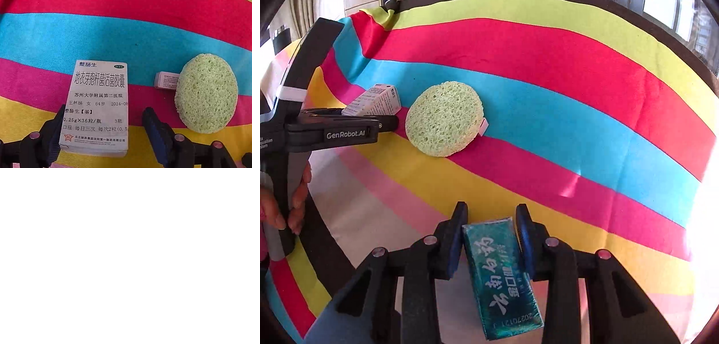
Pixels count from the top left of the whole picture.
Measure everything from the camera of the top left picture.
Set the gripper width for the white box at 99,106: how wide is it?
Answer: 42 millimeters
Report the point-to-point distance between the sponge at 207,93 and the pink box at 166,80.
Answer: 41 millimeters
